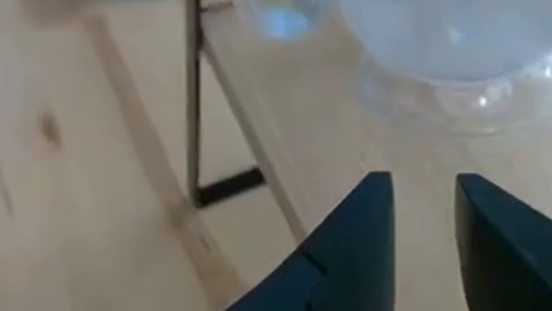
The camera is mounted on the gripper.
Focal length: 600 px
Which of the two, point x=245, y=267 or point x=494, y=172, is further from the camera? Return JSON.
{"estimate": "point x=245, y=267"}
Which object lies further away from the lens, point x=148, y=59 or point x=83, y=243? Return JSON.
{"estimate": "point x=148, y=59"}
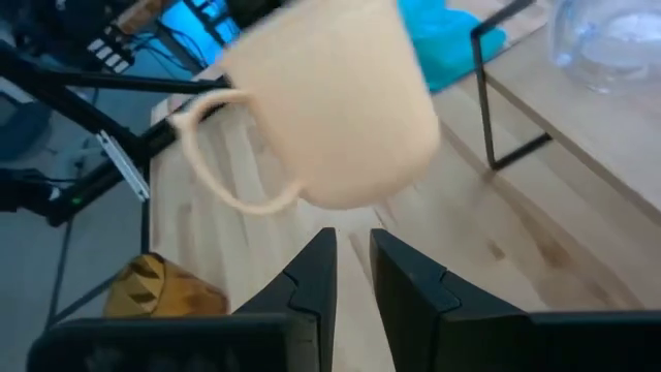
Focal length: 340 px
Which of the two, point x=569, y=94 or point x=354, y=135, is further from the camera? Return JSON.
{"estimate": "point x=569, y=94"}
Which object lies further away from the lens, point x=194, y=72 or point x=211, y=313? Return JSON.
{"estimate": "point x=194, y=72"}
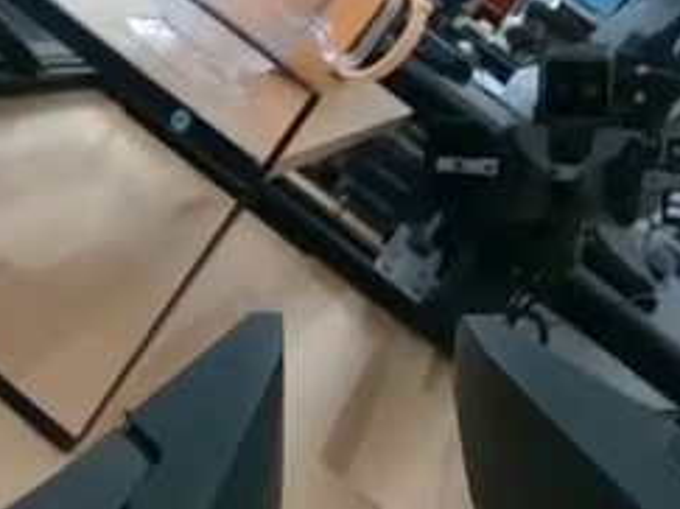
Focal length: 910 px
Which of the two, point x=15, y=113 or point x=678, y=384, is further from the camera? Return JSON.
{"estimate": "point x=678, y=384"}
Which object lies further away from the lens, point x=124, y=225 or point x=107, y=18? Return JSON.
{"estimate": "point x=124, y=225"}
